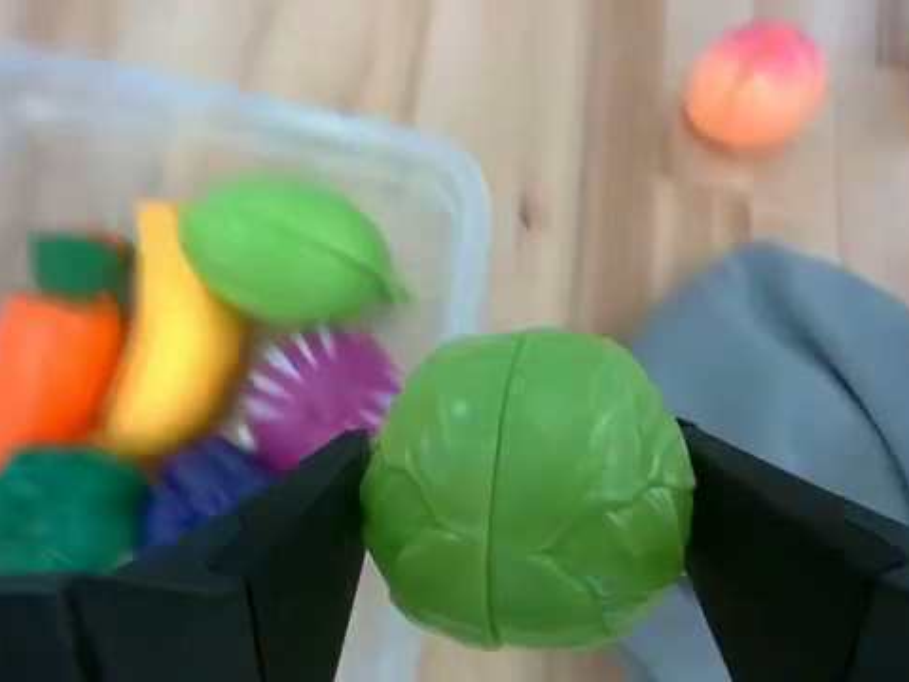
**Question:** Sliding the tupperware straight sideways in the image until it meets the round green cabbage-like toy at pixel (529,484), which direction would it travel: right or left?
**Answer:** Right.

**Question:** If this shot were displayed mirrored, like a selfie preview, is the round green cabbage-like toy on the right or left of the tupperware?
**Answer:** Left.

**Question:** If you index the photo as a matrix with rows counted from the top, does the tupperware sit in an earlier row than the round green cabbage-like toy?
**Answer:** Yes.

